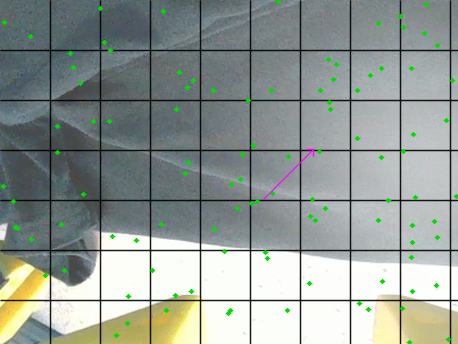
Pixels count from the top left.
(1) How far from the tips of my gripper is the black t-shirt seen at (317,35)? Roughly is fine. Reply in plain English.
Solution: 4 inches, roughly.
